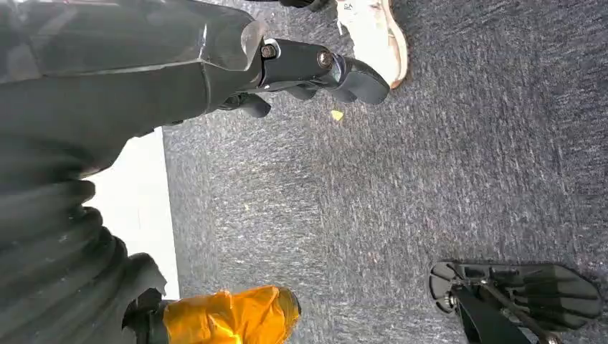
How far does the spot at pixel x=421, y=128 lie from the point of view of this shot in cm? 53.8 cm
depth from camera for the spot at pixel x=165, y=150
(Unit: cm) 118.1 cm
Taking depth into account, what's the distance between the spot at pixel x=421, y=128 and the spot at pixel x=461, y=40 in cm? 15.2 cm
